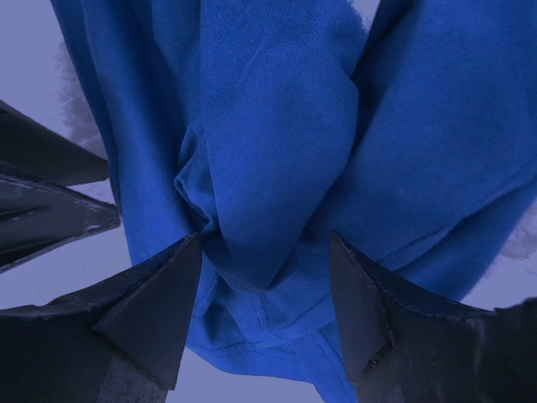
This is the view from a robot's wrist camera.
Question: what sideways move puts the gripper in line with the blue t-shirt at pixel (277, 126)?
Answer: right: 0.006 m

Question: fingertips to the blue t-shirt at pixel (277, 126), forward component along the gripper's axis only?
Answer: 0.016 m

